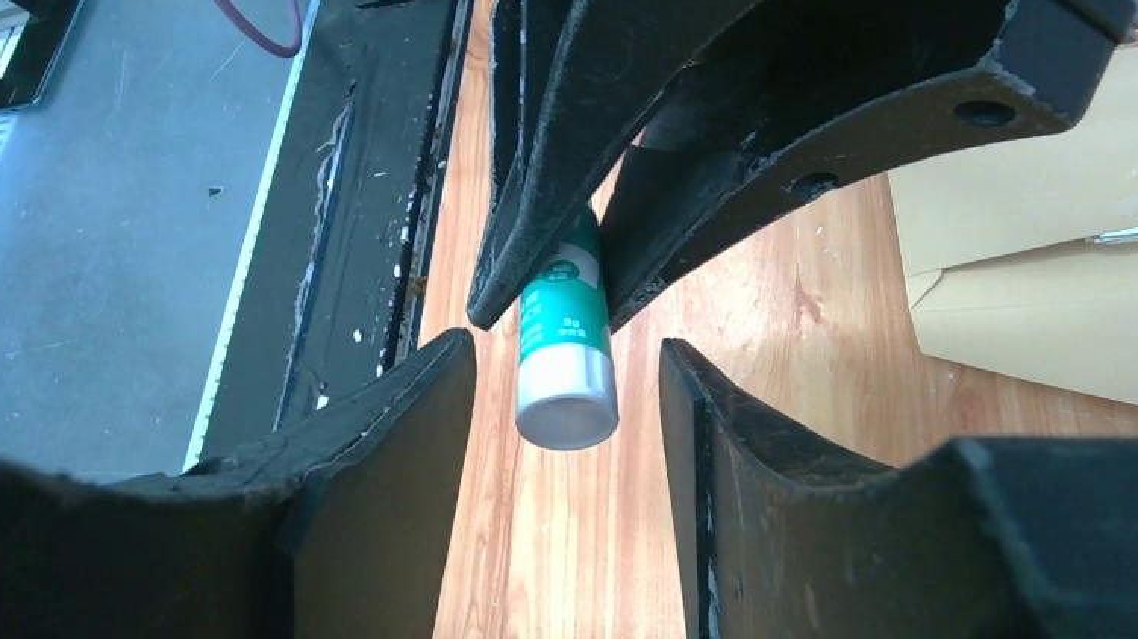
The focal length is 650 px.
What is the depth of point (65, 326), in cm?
46.7
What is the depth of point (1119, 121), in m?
0.268
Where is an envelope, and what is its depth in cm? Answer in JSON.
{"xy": [1044, 306], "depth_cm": 25.5}
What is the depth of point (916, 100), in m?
0.090
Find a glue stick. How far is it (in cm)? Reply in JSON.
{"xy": [567, 411], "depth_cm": 12.0}
